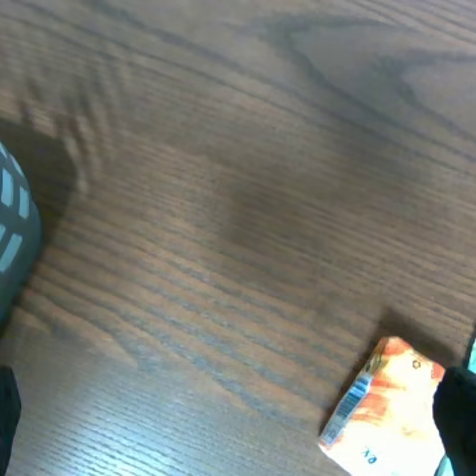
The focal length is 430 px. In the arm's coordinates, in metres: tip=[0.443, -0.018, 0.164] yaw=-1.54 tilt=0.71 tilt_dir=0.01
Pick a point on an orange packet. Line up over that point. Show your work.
Orange packet: pixel (394, 398)
Where the gripper would land: (218, 366)
Error right in the image ≈ 0.094 m
Error up in the image ≈ -0.015 m
Image right, in the arm's axes = (cos(yaw), sin(yaw)) = (cos(-1.54), sin(-1.54)) = (0.031, -1.000)
Image up, in the arm's axes = (-sin(yaw), cos(yaw)) = (1.000, 0.031)
Move = error right · image right + error up · image up = 0.094 · (0.031, -1.000) + (-0.015) · (1.000, 0.031) = (-0.012, -0.094) m
Goal = tip + move = (0.443, -0.018) + (-0.012, -0.094) = (0.431, -0.112) m
Distance to move = √((-0.012)² + (-0.094)²) = 0.095 m
Lined up already (within 0.02 m)? 0.095 ≥ 0.02, so no
